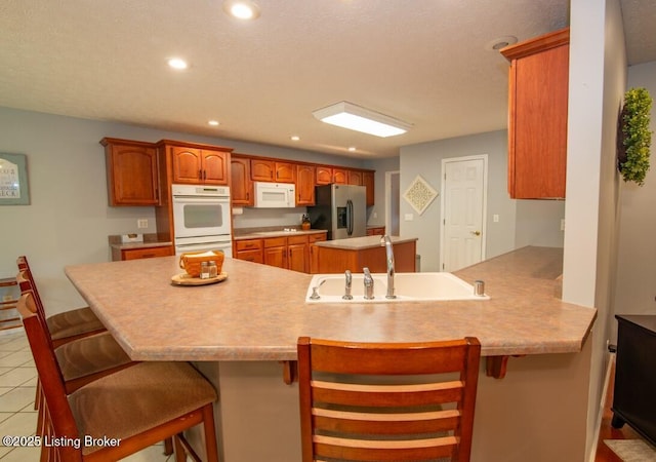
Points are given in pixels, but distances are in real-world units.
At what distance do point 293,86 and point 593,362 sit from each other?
9.00ft

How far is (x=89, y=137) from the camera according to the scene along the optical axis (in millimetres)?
3629

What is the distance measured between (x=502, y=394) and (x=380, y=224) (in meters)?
5.75

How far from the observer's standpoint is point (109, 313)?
1203 millimetres

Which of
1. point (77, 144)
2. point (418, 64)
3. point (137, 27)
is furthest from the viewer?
point (77, 144)

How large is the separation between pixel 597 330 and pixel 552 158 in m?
0.81

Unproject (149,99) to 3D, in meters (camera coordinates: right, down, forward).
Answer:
(-1.73, -1.27, 3.00)

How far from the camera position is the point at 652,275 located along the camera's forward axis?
244cm

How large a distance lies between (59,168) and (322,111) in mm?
2991

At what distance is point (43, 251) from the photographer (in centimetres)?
339

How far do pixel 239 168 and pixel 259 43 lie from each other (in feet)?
9.33

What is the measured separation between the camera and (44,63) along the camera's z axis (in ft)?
7.38

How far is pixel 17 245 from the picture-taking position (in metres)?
3.27

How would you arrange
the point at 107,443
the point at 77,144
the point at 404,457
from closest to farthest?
1. the point at 404,457
2. the point at 107,443
3. the point at 77,144

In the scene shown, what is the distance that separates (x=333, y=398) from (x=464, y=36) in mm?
2212

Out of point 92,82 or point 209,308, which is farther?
point 92,82

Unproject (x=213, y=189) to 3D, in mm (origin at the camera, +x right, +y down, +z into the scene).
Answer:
(-1505, -547, 4094)

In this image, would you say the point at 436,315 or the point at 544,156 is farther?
the point at 544,156

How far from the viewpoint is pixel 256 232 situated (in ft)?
17.2

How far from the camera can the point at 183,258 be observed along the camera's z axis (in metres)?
1.76

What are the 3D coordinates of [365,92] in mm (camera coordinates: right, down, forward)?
(348, -1283, 2893)

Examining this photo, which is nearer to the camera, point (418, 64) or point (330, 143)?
point (418, 64)

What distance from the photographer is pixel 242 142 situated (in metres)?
4.99
